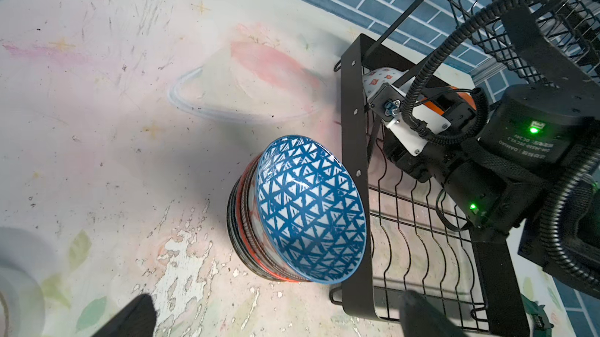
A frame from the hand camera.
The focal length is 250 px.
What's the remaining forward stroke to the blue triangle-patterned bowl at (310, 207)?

Something like 0.147 m.

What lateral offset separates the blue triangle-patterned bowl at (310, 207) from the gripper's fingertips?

That's 0.039 m to the right.

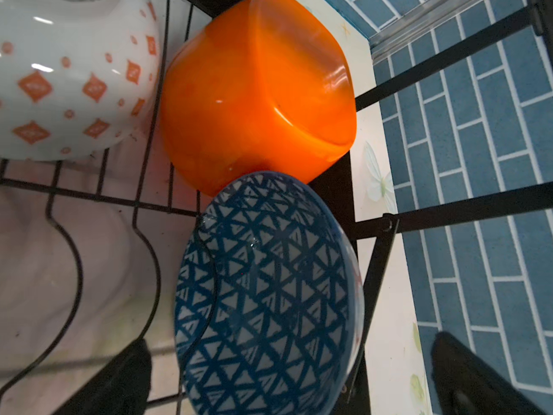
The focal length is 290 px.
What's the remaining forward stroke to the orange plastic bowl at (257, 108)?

Something like 0.071 m.

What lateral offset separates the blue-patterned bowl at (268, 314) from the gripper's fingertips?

That's 0.011 m to the left.

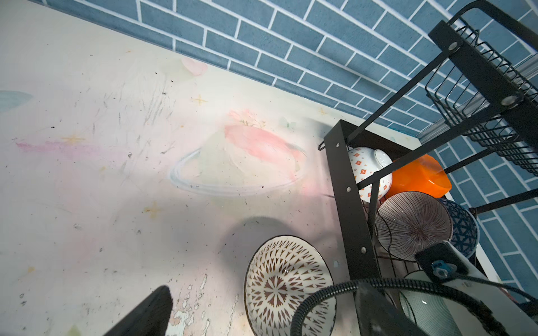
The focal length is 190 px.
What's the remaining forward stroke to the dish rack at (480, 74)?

Something like 0.159 m.

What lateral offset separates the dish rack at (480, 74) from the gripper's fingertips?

That's 0.230 m to the right.

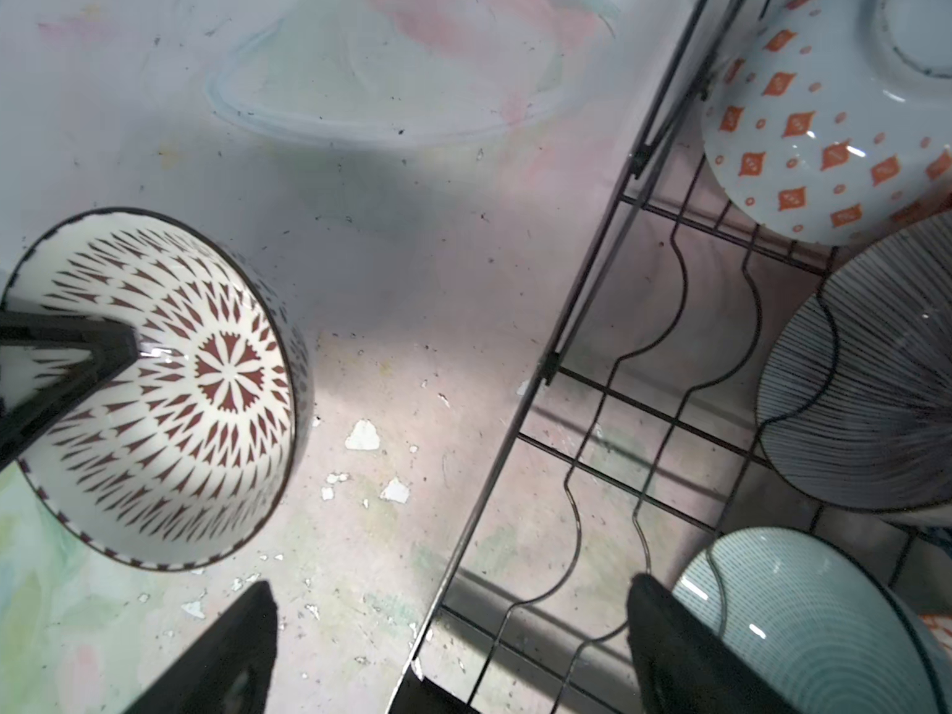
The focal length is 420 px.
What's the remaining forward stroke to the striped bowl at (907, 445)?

Something like 0.078 m.

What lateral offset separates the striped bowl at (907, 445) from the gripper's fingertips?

That's 0.196 m to the right.

